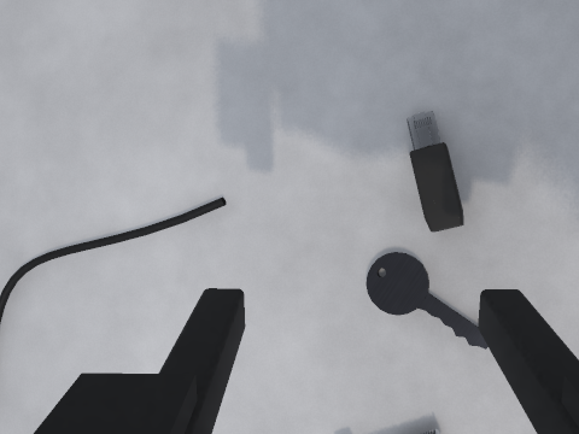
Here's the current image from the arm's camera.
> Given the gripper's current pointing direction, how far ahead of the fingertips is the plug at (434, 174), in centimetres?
The plug at (434, 174) is 8 cm ahead.
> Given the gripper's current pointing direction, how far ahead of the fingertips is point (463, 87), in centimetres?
Point (463, 87) is 10 cm ahead.
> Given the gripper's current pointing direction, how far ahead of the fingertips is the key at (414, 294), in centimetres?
The key at (414, 294) is 7 cm ahead.
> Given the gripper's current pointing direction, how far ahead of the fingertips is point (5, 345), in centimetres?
Point (5, 345) is 13 cm ahead.
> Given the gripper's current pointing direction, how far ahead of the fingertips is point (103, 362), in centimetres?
Point (103, 362) is 11 cm ahead.
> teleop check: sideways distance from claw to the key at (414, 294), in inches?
Probably 1 in to the right.
